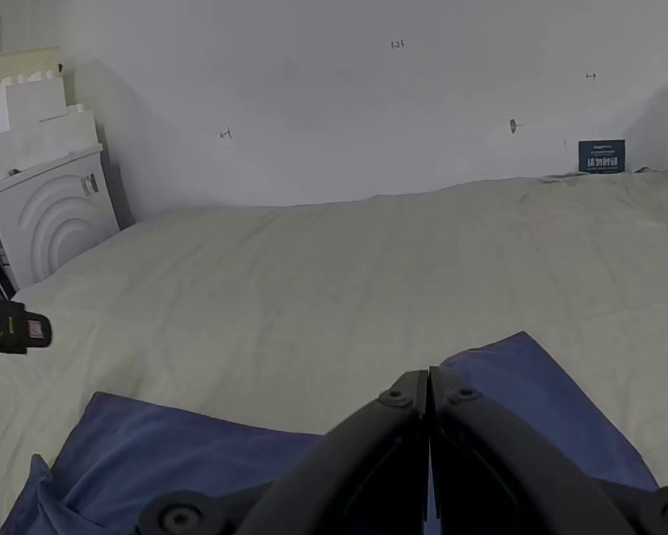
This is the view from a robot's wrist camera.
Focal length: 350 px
Tell me the distance from the viewpoint to the spot at pixel [182, 142]. Round it. about 127 cm
Let me know the depth of the spot at pixel [229, 255]. Round it. about 83 cm
Please report the distance between the lens and the spot at pixel [339, 79]. Round it. about 101 cm
